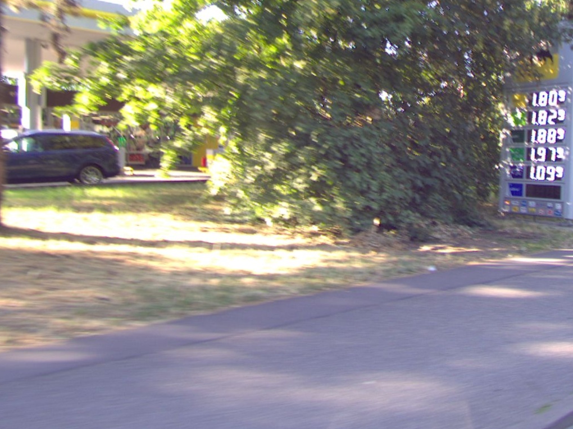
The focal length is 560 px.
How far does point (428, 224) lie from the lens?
31.0ft

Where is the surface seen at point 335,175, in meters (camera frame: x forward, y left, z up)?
(9.25, -0.83, 0.64)

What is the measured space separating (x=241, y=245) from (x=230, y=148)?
8.68 ft

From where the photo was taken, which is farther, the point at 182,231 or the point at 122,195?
the point at 122,195

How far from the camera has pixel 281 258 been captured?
7.45 m

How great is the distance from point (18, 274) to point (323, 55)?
523 centimetres

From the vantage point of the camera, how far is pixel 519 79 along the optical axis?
39.2ft

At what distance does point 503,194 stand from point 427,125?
147 inches

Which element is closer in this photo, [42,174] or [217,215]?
[217,215]

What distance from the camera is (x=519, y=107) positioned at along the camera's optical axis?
12.0m

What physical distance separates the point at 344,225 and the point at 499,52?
5.14 m

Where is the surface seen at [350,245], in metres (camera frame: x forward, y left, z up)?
(8.43, -0.98, -0.46)

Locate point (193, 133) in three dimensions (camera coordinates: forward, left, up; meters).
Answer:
(9.26, 1.51, 1.28)

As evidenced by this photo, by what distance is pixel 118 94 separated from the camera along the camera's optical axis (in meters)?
11.7

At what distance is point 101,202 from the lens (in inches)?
444

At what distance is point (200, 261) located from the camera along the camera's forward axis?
7.25 metres

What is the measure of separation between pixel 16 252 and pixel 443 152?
7354 mm

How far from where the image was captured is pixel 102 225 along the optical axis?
30.8ft

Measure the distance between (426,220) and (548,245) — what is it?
217cm

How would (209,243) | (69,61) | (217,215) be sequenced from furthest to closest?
(217,215) > (69,61) > (209,243)

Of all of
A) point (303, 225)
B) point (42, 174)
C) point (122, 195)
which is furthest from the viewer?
point (42, 174)

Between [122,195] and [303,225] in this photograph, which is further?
[122,195]

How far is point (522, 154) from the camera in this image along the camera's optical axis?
39.3 ft
